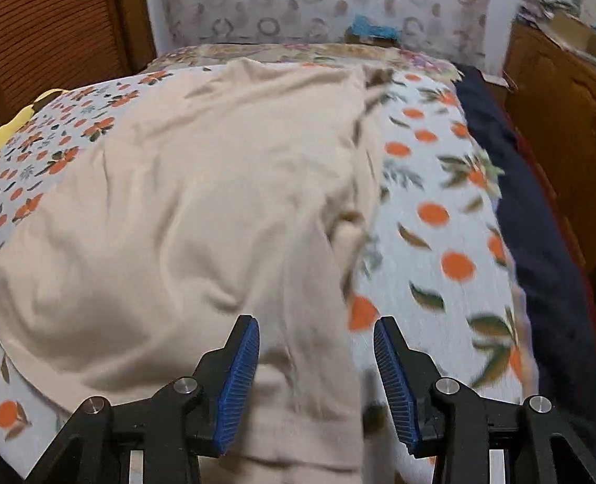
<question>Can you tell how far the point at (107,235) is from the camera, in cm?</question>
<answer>It's roughly 16.0 centimeters from the lens.</answer>
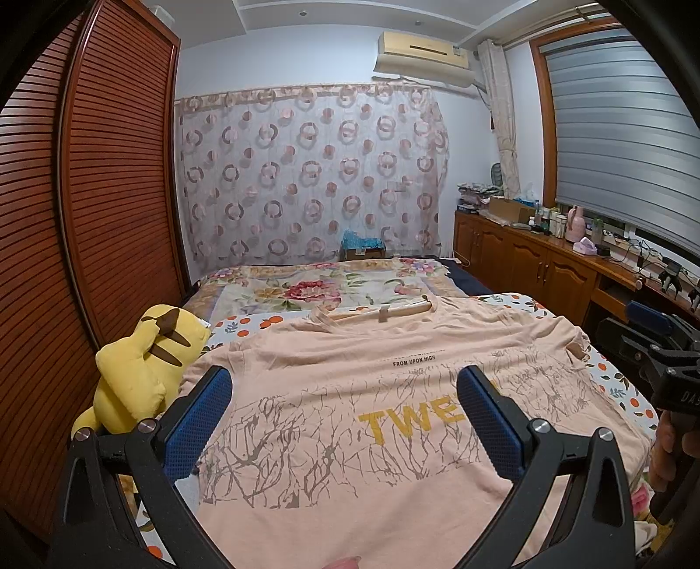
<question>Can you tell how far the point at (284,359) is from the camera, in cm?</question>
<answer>It's roughly 36.1 centimeters from the lens.</answer>
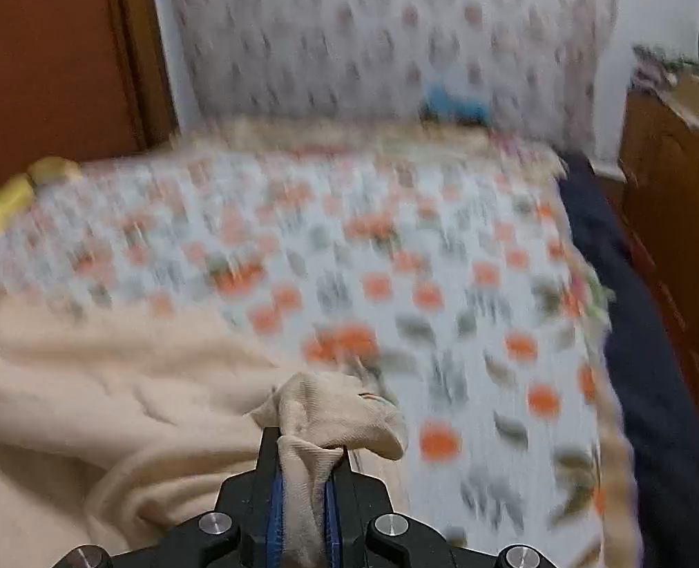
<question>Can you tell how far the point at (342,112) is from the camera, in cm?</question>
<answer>It's roughly 217.8 centimeters from the lens.</answer>
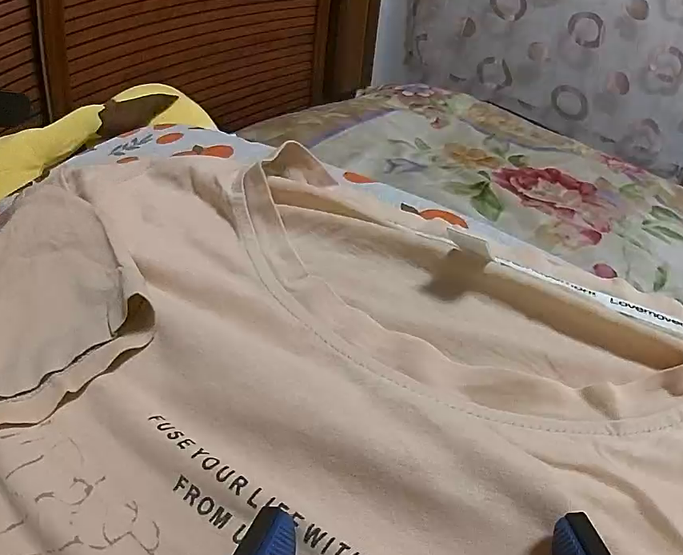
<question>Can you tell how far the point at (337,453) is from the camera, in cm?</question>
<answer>It's roughly 13.1 centimeters from the lens.</answer>
